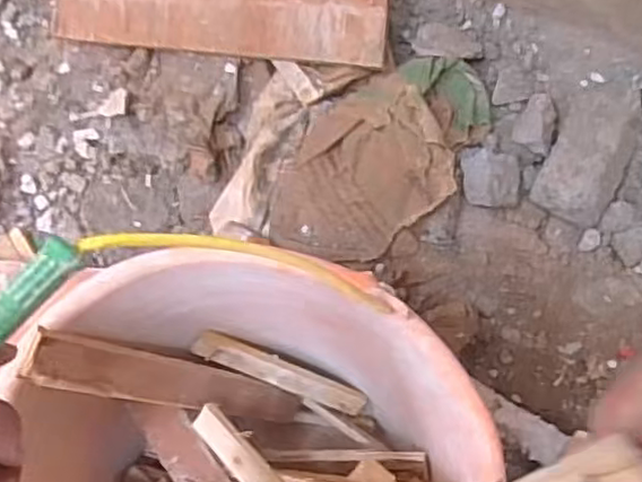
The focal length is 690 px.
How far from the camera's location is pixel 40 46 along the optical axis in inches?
31.25

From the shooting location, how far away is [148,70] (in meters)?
0.751

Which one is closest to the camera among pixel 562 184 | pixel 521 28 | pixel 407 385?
pixel 407 385

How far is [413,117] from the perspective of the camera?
2.147ft

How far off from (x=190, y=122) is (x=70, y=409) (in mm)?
297

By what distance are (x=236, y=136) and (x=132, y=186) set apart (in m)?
0.112

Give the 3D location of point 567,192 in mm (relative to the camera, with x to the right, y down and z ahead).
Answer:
(223, -45, 610)

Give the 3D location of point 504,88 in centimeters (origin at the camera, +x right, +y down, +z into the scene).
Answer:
(17.5, -14.4, 66.2)

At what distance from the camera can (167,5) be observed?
2.393ft

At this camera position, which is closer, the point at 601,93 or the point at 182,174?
the point at 601,93

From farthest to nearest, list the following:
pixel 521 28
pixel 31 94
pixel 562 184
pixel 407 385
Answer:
pixel 31 94
pixel 521 28
pixel 562 184
pixel 407 385

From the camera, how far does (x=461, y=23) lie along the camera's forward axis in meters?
0.694

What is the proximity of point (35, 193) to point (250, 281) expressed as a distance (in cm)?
33.6

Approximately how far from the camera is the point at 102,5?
74.2 centimetres

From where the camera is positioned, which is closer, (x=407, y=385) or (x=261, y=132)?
(x=407, y=385)

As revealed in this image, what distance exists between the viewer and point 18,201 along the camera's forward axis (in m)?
0.752

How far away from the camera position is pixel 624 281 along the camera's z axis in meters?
0.621

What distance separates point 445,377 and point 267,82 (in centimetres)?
40.7

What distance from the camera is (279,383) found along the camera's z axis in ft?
1.910

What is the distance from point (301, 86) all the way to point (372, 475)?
1.267 feet

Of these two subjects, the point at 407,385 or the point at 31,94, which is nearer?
the point at 407,385

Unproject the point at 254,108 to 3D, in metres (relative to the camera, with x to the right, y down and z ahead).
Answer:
(-0.059, -0.124, 0.719)

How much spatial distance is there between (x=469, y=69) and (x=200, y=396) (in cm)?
38.4
